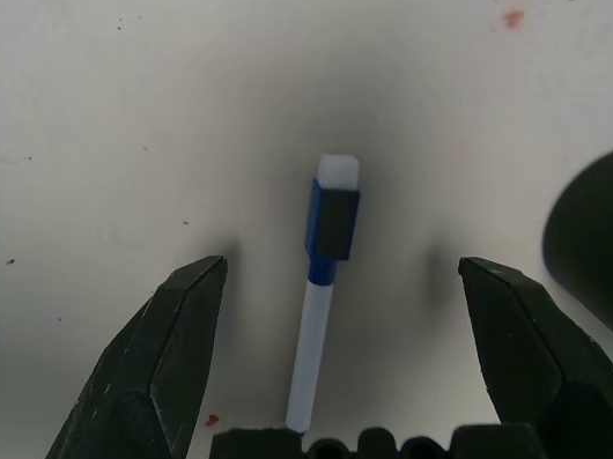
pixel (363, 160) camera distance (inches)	5.4
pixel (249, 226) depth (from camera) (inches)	5.5
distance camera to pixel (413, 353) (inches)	6.8
